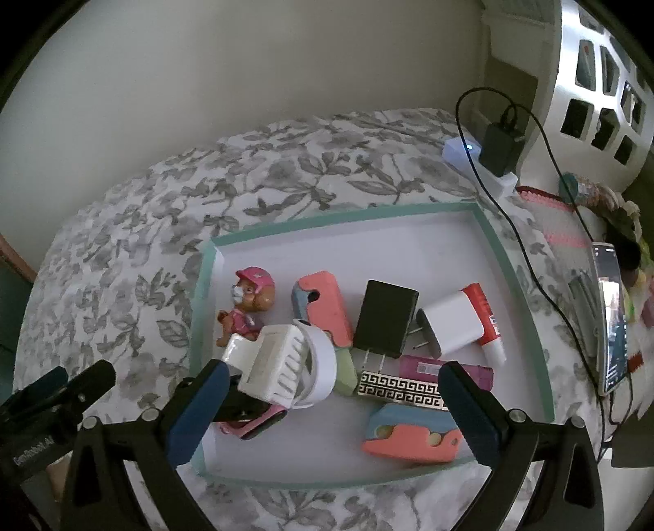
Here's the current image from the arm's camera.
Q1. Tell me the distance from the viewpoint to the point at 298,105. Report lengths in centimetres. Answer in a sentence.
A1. The distance between the lens and the point at 298,105 is 43.4cm.

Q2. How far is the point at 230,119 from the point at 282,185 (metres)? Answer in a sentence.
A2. A string stretched from the point at 230,119 to the point at 282,185 would measure 0.313m.

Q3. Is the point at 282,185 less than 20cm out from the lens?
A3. nope

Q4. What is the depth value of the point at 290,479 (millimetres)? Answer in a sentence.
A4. The estimated depth of the point at 290,479 from the camera is 157mm.

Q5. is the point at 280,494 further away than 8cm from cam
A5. yep

